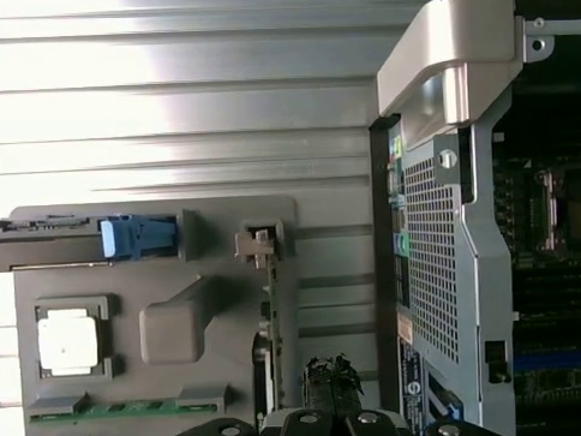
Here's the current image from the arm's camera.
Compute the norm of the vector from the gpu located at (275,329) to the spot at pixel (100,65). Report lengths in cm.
24.8
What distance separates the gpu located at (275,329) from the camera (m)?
0.303
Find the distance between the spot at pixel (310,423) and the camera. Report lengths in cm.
10.4
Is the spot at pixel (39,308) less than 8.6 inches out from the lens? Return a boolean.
false
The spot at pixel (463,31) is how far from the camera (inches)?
8.4
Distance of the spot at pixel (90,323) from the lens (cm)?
35.4
